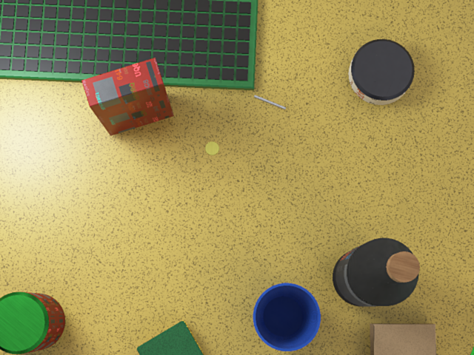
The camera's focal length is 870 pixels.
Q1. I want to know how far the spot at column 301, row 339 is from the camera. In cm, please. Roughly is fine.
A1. 107cm

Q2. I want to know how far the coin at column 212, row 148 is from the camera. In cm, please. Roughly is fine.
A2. 118cm

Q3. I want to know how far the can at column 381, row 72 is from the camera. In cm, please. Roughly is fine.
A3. 116cm

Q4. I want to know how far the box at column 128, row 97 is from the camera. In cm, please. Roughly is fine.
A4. 102cm

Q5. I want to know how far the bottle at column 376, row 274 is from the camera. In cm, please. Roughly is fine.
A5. 92cm

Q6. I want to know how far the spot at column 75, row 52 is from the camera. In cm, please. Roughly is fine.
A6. 118cm

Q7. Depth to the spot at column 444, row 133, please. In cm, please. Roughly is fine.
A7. 118cm

